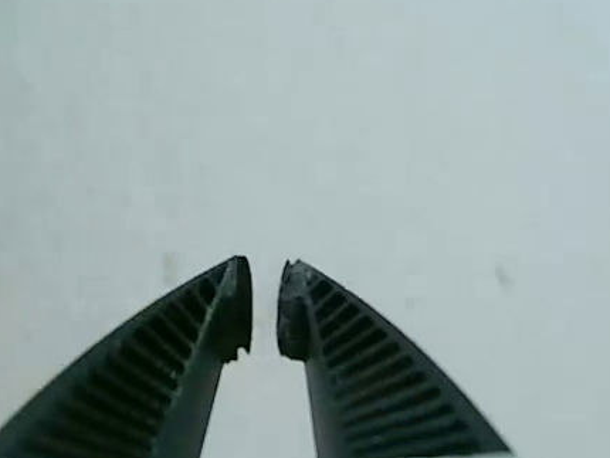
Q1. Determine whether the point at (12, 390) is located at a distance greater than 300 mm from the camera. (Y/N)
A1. N.

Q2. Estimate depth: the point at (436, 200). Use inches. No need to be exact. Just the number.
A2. 13

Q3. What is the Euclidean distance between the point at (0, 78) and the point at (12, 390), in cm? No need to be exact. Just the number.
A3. 11

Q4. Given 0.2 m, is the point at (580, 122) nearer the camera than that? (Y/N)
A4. N.

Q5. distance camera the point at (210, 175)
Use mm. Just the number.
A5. 261

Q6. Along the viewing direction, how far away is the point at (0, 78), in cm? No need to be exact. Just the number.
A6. 23

